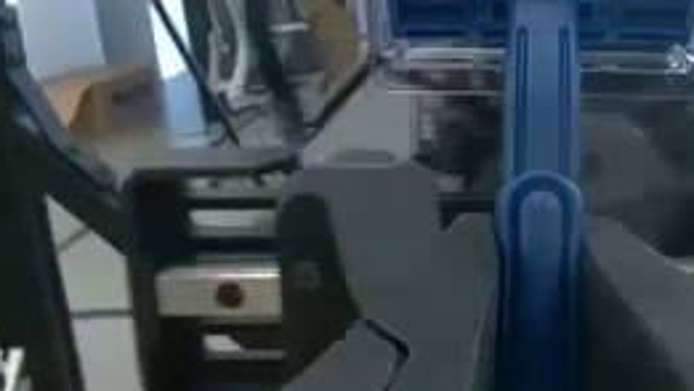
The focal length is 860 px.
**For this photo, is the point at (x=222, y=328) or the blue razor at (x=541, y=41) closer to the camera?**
Between the blue razor at (x=541, y=41) and the point at (x=222, y=328), the nearer to the camera turns out to be the blue razor at (x=541, y=41).

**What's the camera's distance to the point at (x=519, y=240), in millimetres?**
The distance from the camera to the point at (x=519, y=240) is 98 millimetres.

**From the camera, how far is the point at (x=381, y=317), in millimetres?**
The point at (x=381, y=317) has a depth from the camera of 78 millimetres.

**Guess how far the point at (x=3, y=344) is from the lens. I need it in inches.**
Measured from the camera, the point at (x=3, y=344) is 20.2 inches away.

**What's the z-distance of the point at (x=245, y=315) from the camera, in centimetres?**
The point at (x=245, y=315) sits 18.4 centimetres from the camera.

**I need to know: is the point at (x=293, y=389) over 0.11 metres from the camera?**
no

